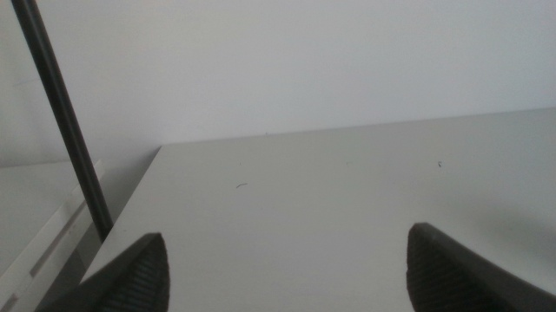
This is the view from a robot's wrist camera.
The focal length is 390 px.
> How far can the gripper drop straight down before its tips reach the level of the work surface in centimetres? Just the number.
17.8
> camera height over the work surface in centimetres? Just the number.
25.8
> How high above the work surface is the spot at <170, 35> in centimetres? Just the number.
17.7
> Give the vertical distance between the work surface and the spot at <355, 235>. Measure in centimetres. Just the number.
0.0
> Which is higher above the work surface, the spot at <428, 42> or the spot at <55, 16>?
spot at <55, 16>
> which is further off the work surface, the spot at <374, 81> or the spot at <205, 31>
spot at <205, 31>
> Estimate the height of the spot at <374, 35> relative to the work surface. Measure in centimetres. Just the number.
14.9
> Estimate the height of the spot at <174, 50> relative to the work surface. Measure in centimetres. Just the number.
15.4
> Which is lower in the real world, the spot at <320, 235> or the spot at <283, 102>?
spot at <320, 235>
